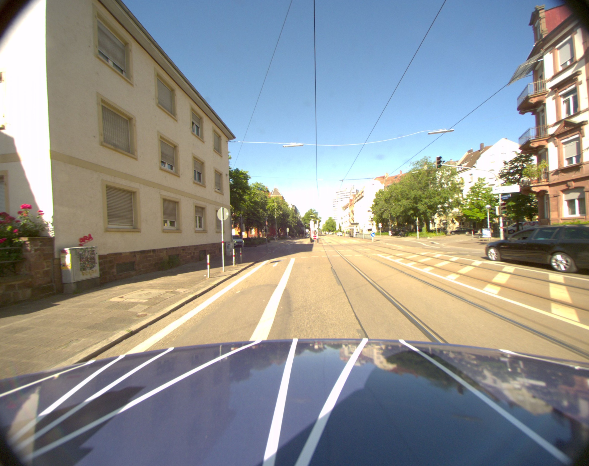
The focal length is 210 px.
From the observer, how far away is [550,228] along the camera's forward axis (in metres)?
16.5

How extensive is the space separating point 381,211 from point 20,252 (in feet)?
179

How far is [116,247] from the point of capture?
25.0 ft

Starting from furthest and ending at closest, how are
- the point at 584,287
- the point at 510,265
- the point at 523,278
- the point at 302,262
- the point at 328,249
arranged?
the point at 328,249
the point at 302,262
the point at 510,265
the point at 523,278
the point at 584,287

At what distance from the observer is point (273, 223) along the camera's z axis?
57186 millimetres

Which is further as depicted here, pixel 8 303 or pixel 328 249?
pixel 328 249

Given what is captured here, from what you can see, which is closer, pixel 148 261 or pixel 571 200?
pixel 148 261

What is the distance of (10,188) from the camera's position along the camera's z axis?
5.81 meters

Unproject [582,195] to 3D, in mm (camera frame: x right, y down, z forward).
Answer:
(20140, -2782, 14517)

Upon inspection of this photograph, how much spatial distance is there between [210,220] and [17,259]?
9359mm

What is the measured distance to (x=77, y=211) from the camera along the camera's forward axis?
642 cm

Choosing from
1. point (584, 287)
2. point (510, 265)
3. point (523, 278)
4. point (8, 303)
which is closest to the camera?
point (8, 303)

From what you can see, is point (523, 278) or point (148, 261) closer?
point (523, 278)

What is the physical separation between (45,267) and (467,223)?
198ft

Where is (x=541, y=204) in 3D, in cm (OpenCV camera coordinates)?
(2123, -268, 1784)

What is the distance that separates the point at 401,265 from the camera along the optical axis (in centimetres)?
1036

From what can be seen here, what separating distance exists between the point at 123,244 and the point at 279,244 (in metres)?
28.8

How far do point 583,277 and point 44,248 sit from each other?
48.7 ft

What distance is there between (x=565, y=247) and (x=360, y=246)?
19.5 meters

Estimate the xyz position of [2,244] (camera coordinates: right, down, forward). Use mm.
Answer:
(-7249, 234, 5114)

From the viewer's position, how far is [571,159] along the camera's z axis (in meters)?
15.1

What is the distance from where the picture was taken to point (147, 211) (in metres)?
9.07

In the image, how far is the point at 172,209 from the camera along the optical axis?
10.9 m
